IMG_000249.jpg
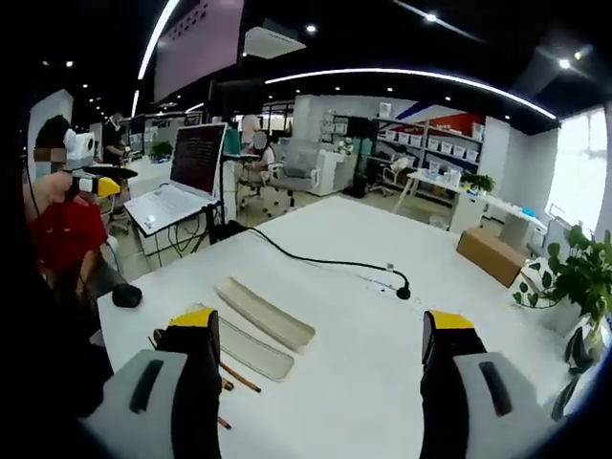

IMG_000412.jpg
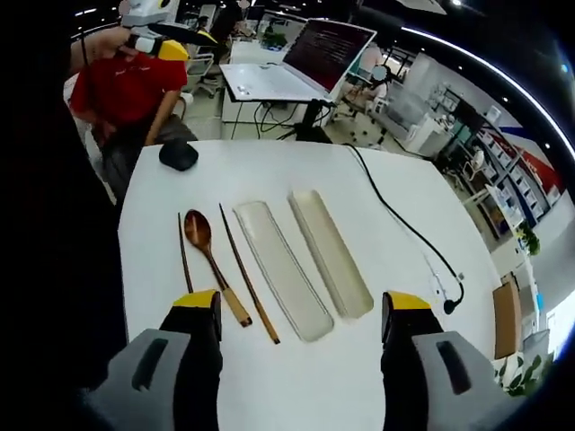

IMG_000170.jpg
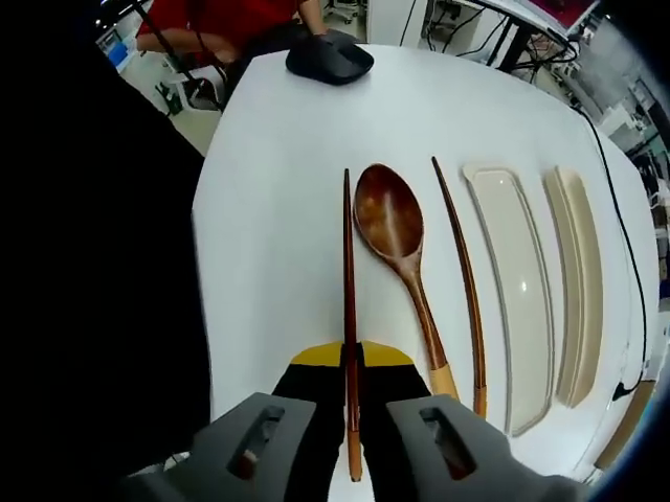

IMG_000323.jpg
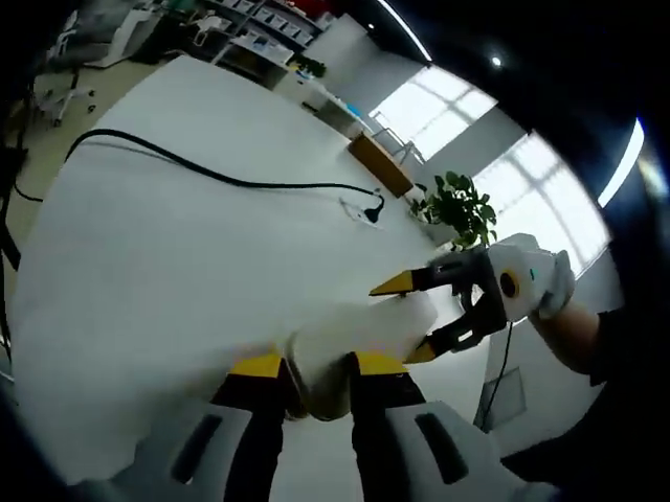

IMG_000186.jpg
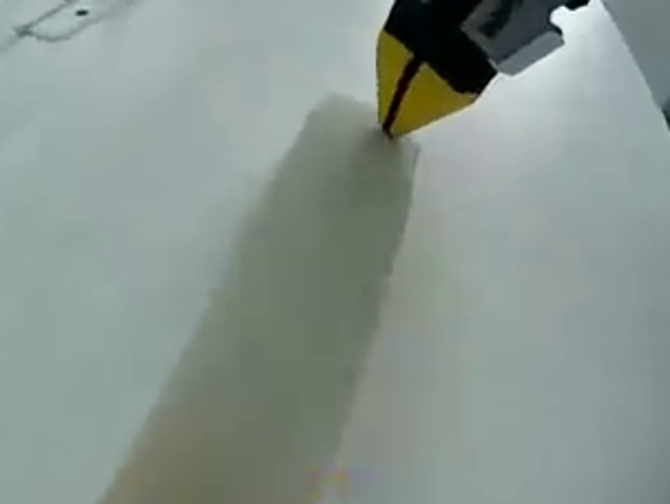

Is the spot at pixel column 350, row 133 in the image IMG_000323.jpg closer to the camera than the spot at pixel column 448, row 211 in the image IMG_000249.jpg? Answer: Yes
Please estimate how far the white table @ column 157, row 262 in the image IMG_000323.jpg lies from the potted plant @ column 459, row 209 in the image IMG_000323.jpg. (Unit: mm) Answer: About 987 mm
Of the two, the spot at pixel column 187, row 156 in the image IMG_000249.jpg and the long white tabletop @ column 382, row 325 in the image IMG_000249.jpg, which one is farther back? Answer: The spot at pixel column 187, row 156 in the image IMG_000249.jpg
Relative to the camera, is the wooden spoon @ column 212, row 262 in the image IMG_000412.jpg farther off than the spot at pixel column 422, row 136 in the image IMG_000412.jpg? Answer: No
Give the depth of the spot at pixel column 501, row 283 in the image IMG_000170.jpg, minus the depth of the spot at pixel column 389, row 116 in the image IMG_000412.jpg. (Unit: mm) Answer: -1887 mm
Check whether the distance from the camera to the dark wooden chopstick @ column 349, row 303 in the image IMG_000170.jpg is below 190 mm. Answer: Yes
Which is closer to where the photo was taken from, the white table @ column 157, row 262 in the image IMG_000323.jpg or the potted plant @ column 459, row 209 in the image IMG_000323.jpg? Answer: The white table
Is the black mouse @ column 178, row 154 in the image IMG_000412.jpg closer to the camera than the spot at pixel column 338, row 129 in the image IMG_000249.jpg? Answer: Yes
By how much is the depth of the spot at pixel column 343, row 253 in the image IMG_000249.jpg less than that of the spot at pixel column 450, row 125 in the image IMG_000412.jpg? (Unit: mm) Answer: 2237 mm
